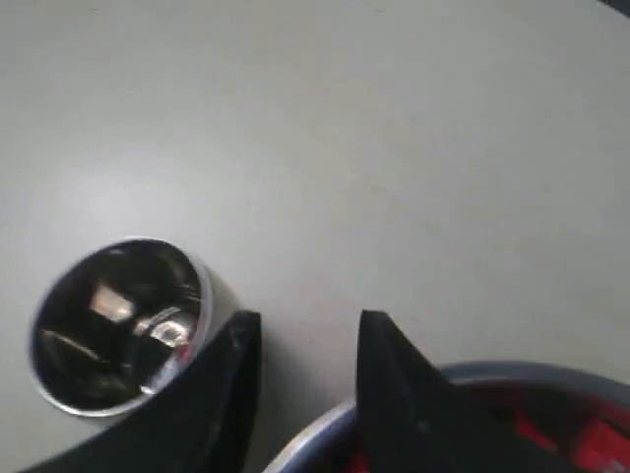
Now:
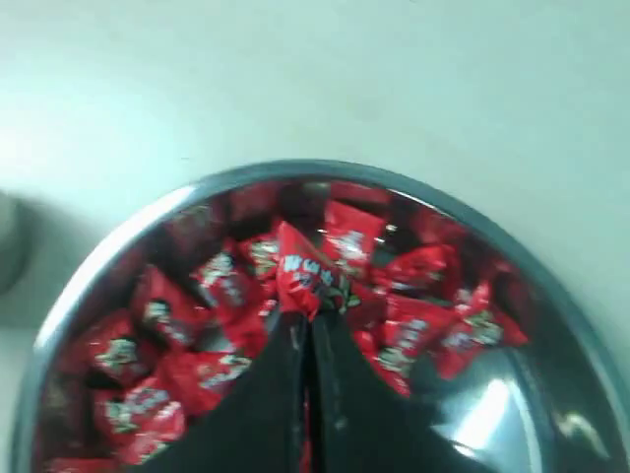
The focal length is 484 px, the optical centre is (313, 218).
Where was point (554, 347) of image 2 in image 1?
out of view
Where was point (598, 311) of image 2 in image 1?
out of view
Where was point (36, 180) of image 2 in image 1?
[252, 290]
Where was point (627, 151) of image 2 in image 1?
out of view
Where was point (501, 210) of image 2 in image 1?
out of view
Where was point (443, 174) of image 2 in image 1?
out of view
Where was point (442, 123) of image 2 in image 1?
out of view
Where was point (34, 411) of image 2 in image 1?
out of view
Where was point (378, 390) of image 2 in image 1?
on the gripper
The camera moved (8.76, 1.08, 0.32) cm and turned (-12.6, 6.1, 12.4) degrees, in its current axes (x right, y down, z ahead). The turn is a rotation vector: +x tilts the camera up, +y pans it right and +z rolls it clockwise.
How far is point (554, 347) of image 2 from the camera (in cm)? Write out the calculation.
Match in image 1: out of view, so can't triangulate
Estimated depth ≈ 20.0 cm
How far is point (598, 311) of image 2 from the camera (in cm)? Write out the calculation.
Match in image 1: out of view, so can't triangulate
Estimated depth ≈ 22.2 cm
